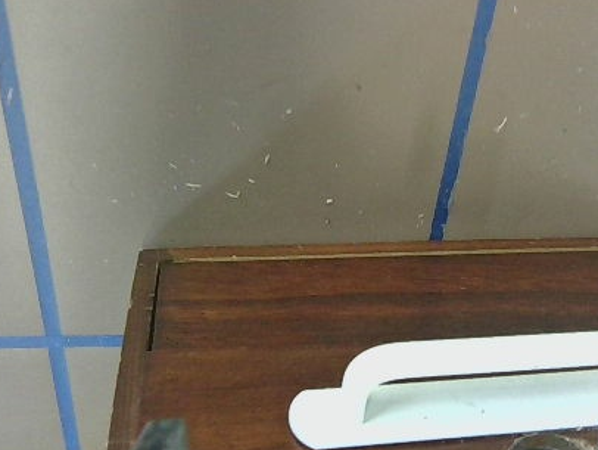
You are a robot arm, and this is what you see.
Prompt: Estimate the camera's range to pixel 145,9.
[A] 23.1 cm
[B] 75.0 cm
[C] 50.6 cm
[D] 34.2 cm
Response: D

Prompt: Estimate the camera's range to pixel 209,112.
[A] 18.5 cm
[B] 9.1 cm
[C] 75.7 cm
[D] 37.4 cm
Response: D

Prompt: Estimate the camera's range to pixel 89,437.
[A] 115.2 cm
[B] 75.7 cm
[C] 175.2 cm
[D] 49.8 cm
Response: D

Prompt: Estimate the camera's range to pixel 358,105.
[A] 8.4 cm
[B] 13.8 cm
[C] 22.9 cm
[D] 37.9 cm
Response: D

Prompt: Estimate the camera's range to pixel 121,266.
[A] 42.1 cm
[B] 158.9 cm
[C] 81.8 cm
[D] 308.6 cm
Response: A

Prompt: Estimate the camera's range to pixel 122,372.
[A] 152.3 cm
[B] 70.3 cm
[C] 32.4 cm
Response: C

